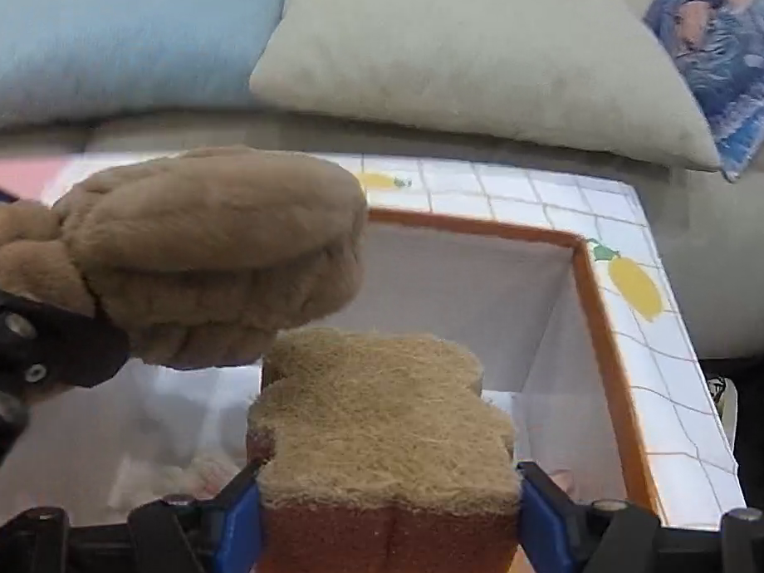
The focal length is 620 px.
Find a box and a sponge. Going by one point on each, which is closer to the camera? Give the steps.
Box: pixel (550, 377), depth ~ 29.2 cm
Sponge: pixel (381, 433), depth ~ 13.6 cm
Depths: 13.6 < 29.2
Answer: sponge
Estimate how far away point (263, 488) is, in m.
0.118
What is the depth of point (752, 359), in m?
0.763
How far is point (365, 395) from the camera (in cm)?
14.8
